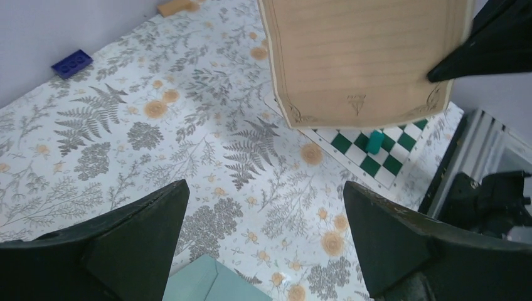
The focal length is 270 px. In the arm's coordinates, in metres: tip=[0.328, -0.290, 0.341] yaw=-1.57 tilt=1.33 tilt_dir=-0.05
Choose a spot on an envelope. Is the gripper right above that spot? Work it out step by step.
Envelope: pixel (204, 281)
Where the gripper would land: (228, 250)
Gap right in the picture: about -0.034 m
Gap up in the picture: about -0.046 m
Picture right, in the arm's axes = (cos(yaw), sin(yaw)) = (cos(-1.57), sin(-1.57)) = (0.001, -1.000)
Picture up, in the arm's axes = (-sin(yaw), cos(yaw)) = (1.000, 0.001)
Move = gap right * picture right + gap up * picture up = -0.034 * (0.001, -1.000) + (-0.046) * (1.000, 0.001) = (-0.046, 0.034) m
Goal = tip + move = (0.328, -0.290) + (-0.046, 0.034) = (0.282, -0.256) m
Distance to move = sqrt((-0.046)^2 + 0.034^2) = 0.057 m
Lined up (within 0.02 m)? 0.057 >= 0.02, so no
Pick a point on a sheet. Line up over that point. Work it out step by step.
Sheet: pixel (357, 49)
Where the gripper would land: (228, 250)
Gap right in the picture: about 0.096 m
Gap up in the picture: about 0.152 m
Picture right, in the arm's axes = (cos(yaw), sin(yaw)) = (cos(-1.57), sin(-1.57)) = (0.001, -1.000)
Picture up, in the arm's axes = (-sin(yaw), cos(yaw)) = (1.000, 0.001)
Move = gap right * picture right + gap up * picture up = 0.096 * (0.001, -1.000) + 0.152 * (1.000, 0.001) = (0.152, -0.096) m
Goal = tip + move = (0.328, -0.290) + (0.152, -0.096) = (0.480, -0.386) m
Distance to move = sqrt(0.152^2 + (-0.096)^2) = 0.180 m
Lined up to begin with (within 0.02 m)? 0.180 >= 0.02, so no
